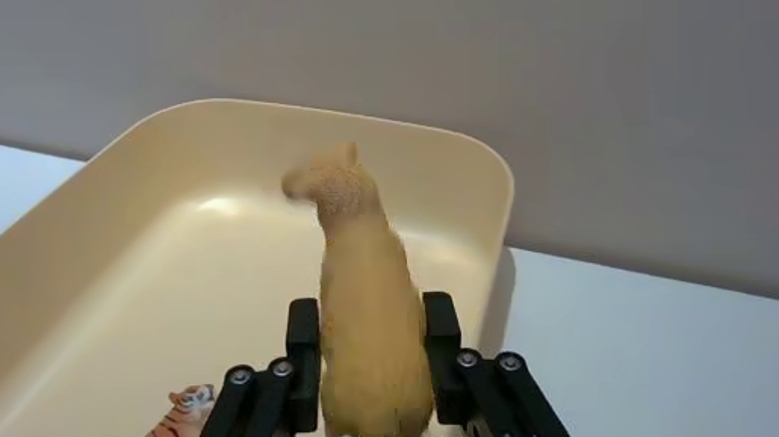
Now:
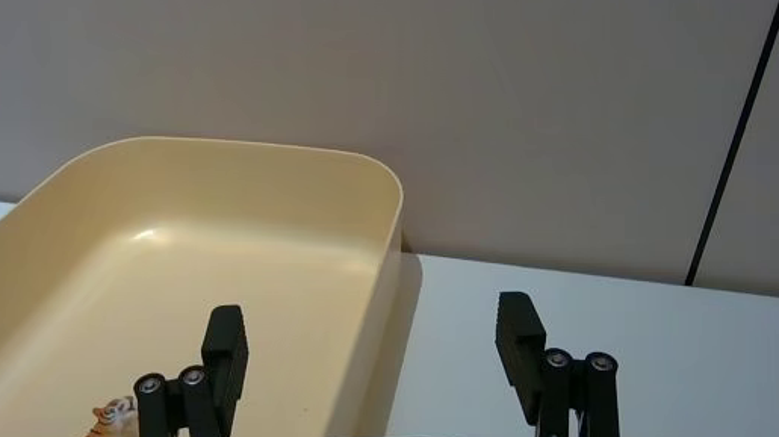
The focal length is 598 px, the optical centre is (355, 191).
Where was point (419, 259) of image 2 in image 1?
[512, 253]
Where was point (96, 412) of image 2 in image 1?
[172, 397]
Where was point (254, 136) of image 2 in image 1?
[343, 106]
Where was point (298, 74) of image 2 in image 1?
[404, 40]
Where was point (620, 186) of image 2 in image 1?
[760, 190]
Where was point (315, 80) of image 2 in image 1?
[422, 48]
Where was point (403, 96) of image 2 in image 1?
[522, 71]
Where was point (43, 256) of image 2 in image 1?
[109, 220]
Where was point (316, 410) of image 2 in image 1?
hidden
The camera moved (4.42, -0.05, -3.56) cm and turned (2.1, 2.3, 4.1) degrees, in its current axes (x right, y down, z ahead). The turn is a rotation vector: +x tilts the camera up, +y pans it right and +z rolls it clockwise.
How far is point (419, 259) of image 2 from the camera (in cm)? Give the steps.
In image 1: (512, 253)
Lens distortion: small
Without the rotation = (512, 253) rotated by (-2.1, -2.3, -4.1) degrees = (492, 264)
Shift in x = 492 - 419 = 73 px
Pixels from centre = 492 - 355 = 137 px
Depth = (focal length × move right - pixels from centre × move ahead) / shift = (598 × 4.42 - 137 × (-3.56)) / 73 = (2643.16 - (-487.72)) / 73 = 3130.88 / 73 = 42.9 cm
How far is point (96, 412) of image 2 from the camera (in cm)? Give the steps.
In image 1: (172, 397)
Lens distortion: small
Without the rotation = (172, 397) rotated by (-2.1, -2.3, -4.1) degrees = (159, 439)
Shift in x = 159 - 96 = 63 px
Pixels from centre = 159 - 355 = -196 px
Depth = (focal length × move right - pixels from centre × move ahead) / shift = (598 × 4.42 - (-196) × (-3.56)) / 63 = (2643.16 - 697.76) / 63 = 1945.4 / 63 = 30.9 cm
